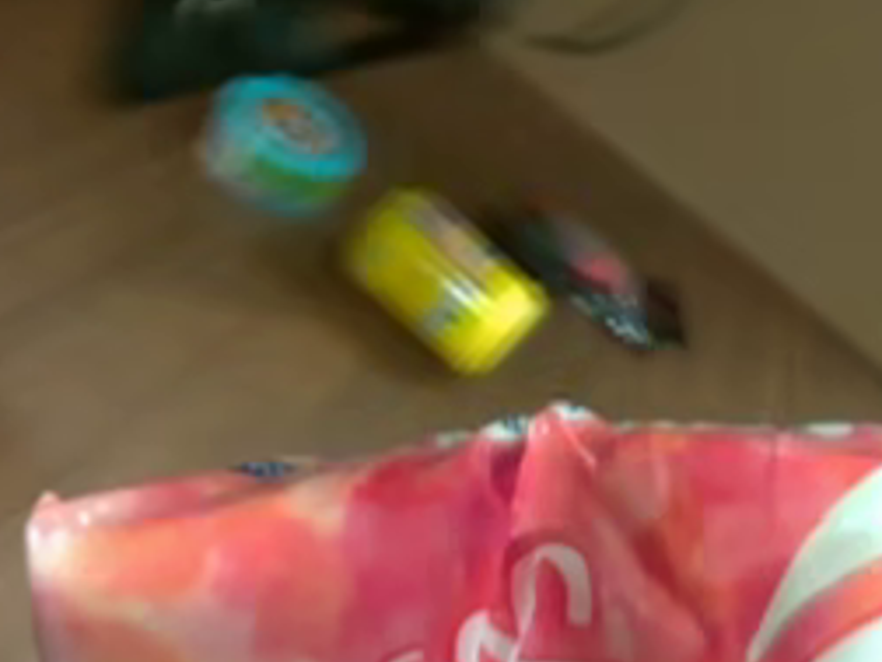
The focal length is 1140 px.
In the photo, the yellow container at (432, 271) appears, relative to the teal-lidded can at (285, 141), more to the right.
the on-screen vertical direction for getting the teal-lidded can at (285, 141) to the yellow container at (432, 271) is down
